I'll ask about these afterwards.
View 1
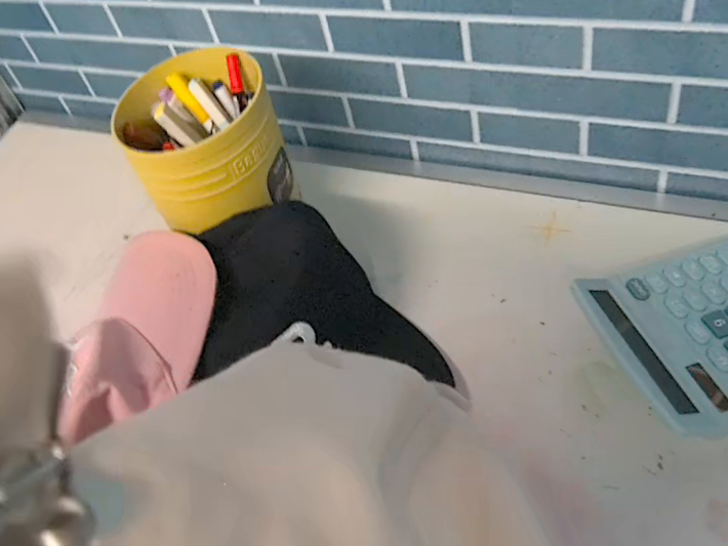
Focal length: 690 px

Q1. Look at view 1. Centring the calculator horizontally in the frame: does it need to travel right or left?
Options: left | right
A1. left

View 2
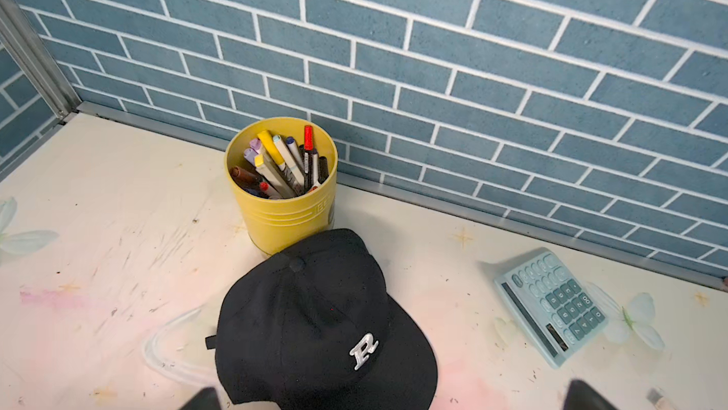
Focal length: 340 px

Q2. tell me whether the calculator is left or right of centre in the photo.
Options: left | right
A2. right

